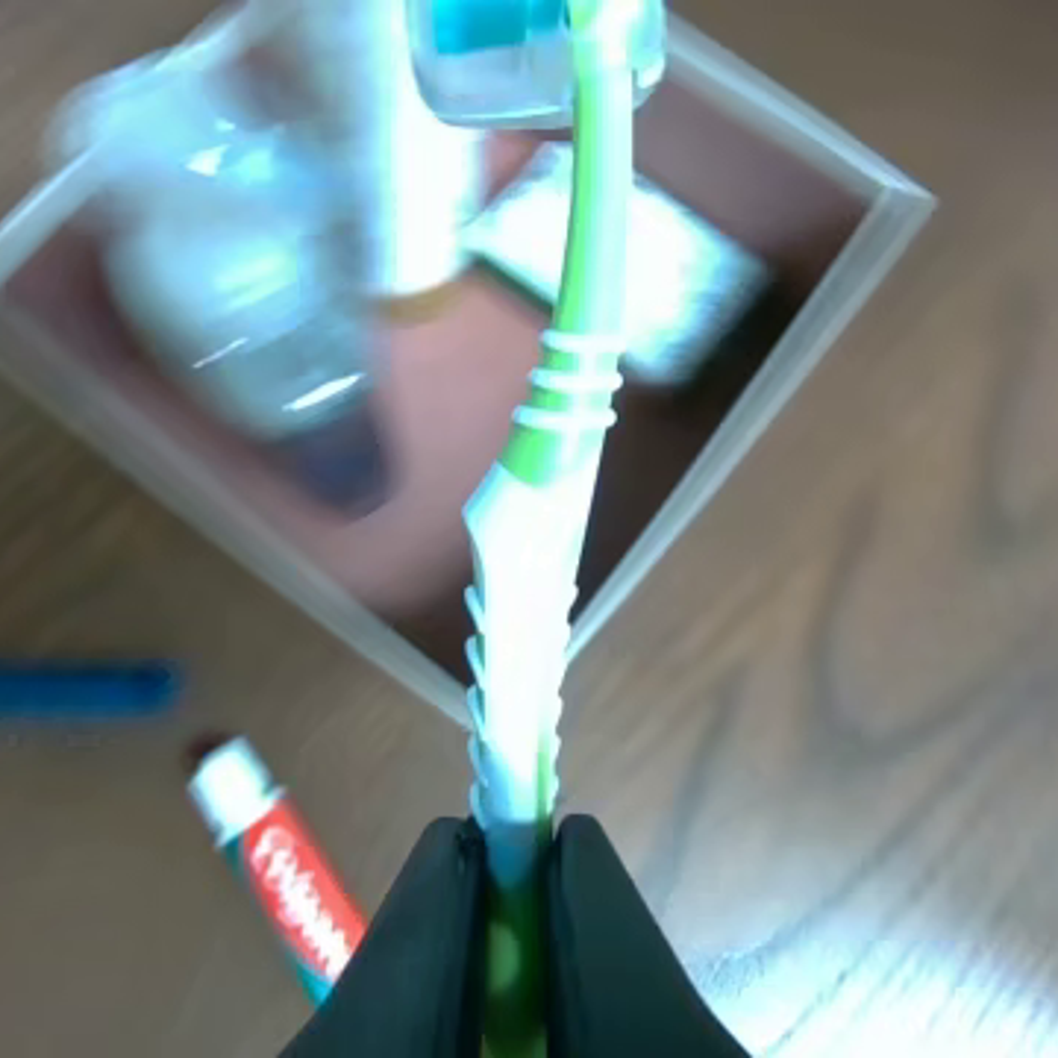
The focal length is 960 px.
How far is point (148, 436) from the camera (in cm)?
34.2
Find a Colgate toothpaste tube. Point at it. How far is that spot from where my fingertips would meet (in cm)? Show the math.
Where the fingertips would meet: at (482, 867), depth ≈ 9.5 cm
Colgate toothpaste tube: at (260, 833), depth ≈ 30.5 cm
Ahead = object depth - fingertip depth = 30.5 - 9.5 = 21.0 cm
Right of the fingertips ≈ -7.3 cm
Down from the fingertips ≈ 6.4 cm
Distance = √(ahead² + right² + down²) = √(21.0² + (-7.3)² + 6.4²) = 23.1 cm
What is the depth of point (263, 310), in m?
0.229
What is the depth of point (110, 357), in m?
0.349
